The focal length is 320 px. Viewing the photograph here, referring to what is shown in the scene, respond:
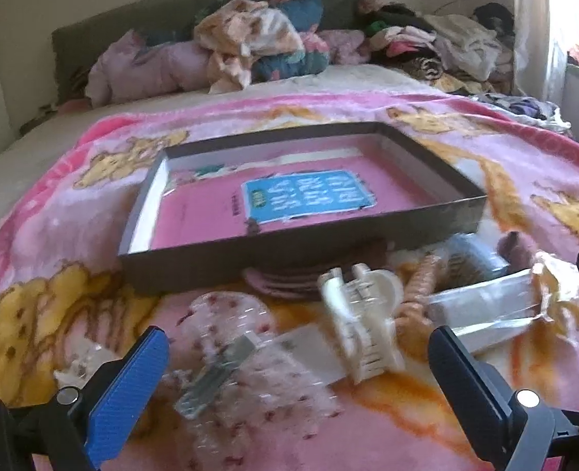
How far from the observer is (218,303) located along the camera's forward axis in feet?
0.51

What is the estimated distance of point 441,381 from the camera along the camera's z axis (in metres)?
0.09

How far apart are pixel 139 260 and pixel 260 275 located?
0.08m

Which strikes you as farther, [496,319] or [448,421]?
[496,319]

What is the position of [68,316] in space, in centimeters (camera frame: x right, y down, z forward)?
(-16.9, 6.0, 19.4)

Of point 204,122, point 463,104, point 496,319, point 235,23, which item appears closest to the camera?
point 496,319

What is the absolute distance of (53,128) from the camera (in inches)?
42.03

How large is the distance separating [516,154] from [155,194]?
0.52 m

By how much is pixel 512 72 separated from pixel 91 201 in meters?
1.99

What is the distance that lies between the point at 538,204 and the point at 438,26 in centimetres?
181.5

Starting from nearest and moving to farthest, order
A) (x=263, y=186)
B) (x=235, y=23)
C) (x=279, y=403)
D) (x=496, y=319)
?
1. (x=279, y=403)
2. (x=496, y=319)
3. (x=263, y=186)
4. (x=235, y=23)

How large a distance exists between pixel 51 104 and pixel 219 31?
69.57 inches

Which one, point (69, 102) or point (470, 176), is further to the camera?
point (69, 102)

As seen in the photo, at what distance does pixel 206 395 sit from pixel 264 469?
0.161 feet

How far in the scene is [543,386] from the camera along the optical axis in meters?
0.13

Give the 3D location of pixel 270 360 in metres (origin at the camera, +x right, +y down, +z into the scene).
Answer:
(-0.008, 0.053, 0.130)

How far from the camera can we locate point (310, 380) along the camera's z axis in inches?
4.91

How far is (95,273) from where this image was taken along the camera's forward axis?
0.24 meters

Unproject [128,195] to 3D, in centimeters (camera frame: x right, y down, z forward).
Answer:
(-19.8, -5.0, 35.4)

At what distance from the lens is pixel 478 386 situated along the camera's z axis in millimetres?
67

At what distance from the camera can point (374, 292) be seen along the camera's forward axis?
16.2 centimetres

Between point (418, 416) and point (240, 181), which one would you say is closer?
point (418, 416)

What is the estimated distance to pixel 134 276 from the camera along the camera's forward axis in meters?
0.21
